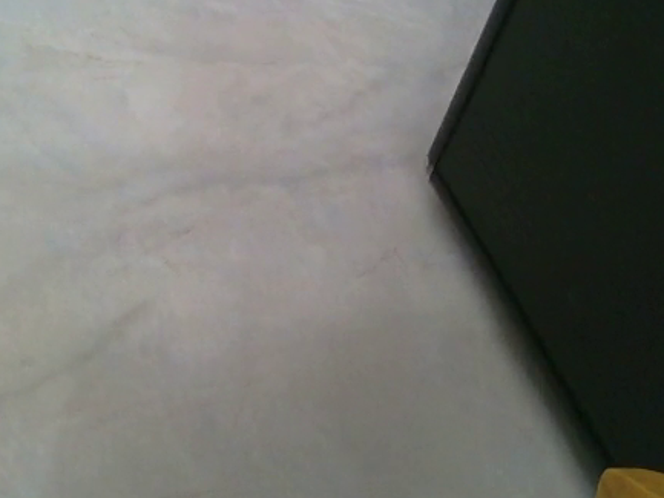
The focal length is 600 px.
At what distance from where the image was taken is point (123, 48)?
296mm

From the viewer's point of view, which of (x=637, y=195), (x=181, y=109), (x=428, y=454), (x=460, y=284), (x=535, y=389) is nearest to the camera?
(x=637, y=195)

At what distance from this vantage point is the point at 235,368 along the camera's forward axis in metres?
0.204

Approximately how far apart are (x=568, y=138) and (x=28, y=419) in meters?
0.186

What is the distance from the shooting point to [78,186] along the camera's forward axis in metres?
0.238

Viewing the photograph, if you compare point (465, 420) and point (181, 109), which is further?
point (181, 109)

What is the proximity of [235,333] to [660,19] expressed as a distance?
15.3 cm

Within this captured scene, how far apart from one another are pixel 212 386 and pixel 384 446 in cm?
6.0

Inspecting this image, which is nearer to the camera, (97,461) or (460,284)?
(97,461)

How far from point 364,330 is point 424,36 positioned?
20.3 cm

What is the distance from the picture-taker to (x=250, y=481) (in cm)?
18.1

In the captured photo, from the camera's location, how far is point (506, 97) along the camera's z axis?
0.210m

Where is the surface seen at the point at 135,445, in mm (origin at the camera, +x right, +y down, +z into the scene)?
(-61, 61, 180)

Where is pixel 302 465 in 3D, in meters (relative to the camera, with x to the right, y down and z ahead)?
(-0.009, 0.069, 0.188)

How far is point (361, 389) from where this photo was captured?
209 mm

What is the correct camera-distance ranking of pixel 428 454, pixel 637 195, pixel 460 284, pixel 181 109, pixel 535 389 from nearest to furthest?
pixel 637 195 < pixel 428 454 < pixel 535 389 < pixel 460 284 < pixel 181 109

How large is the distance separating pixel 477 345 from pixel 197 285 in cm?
10.8

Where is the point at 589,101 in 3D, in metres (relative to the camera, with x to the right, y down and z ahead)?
(0.072, -0.041, 0.177)

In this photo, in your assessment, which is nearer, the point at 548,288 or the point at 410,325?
the point at 548,288

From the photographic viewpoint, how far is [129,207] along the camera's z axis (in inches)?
9.29

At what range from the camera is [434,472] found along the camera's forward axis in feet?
0.643

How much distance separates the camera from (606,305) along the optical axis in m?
0.183

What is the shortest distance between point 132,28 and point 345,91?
4.49 inches
